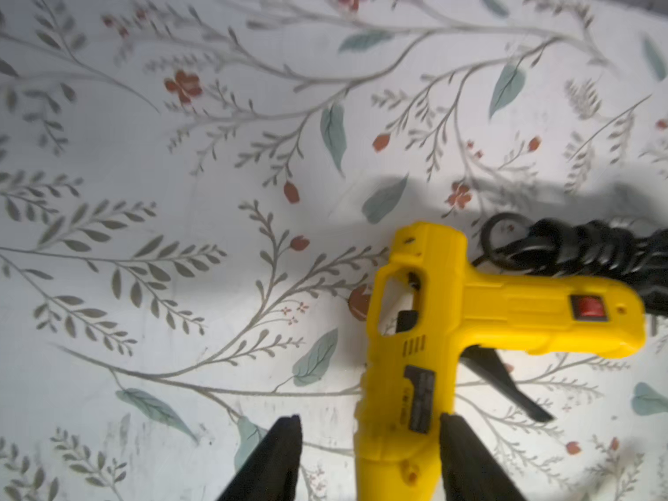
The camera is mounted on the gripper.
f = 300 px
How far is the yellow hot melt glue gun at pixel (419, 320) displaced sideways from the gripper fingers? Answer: right by 22 millimetres
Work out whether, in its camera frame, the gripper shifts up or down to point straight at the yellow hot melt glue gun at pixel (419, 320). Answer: up
